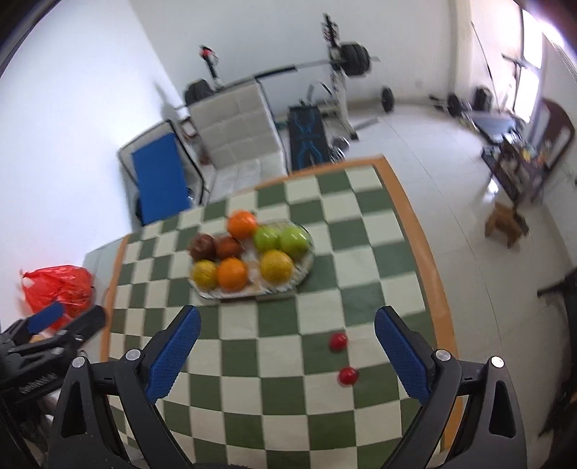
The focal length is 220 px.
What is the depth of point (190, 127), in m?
1.752
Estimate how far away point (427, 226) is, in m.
1.177
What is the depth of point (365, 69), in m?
1.240
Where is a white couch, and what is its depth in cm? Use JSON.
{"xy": [233, 122], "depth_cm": 99.1}
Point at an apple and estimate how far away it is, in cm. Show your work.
Location: (267, 236)
Edges: (253, 239), (279, 239)
Apparent size = 279 - 253 = 26 px
Actual size ≈ 5.2 cm
Distance = focal length × actual size / apparent size = 220 × 5.2 / 26 = 44.0 cm
